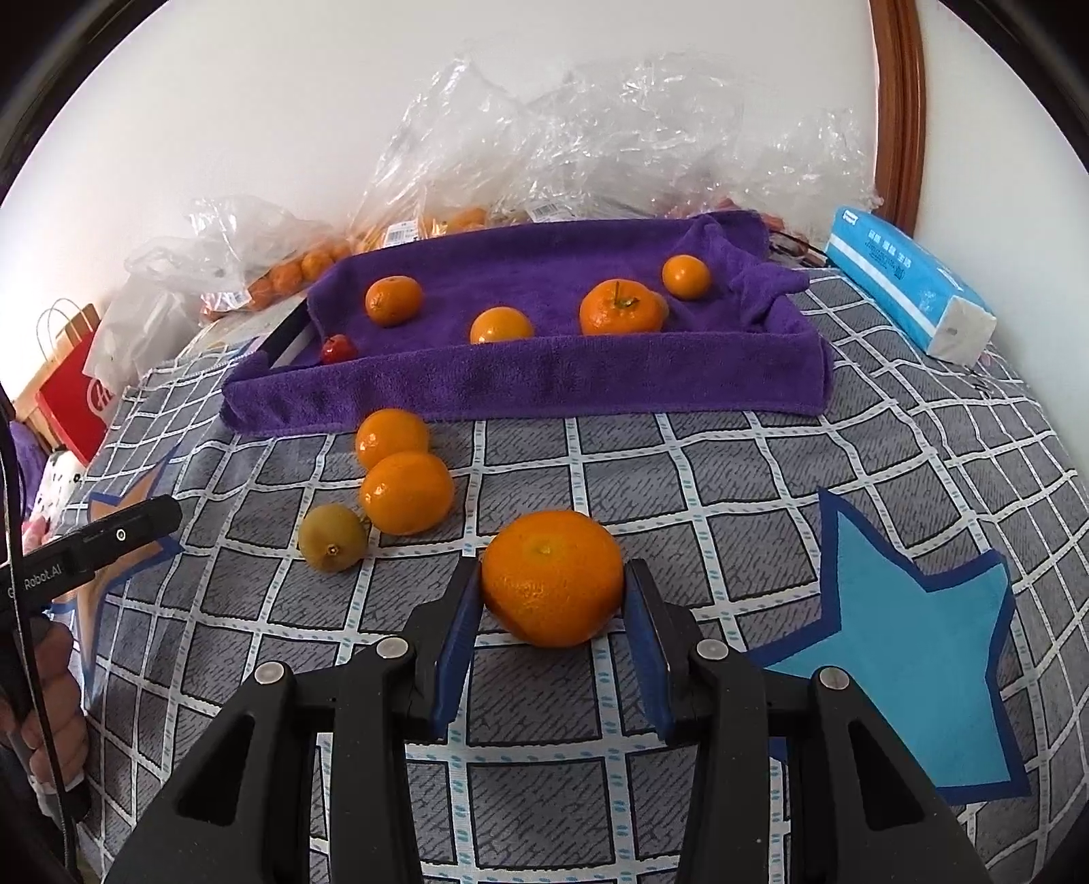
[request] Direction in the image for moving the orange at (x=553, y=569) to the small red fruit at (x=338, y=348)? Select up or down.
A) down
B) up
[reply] B
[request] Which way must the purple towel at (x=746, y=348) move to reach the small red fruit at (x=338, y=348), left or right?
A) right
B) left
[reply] B
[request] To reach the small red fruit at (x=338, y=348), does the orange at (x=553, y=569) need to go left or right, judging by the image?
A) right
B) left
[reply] B
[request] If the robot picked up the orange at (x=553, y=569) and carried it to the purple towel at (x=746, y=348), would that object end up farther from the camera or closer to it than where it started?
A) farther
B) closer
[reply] A
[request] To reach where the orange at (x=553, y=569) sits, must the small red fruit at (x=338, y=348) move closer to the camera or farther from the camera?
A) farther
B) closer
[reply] B
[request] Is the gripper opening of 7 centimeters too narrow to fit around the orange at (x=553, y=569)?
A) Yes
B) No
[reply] B
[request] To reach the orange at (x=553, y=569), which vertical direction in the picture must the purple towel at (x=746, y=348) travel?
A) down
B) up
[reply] A
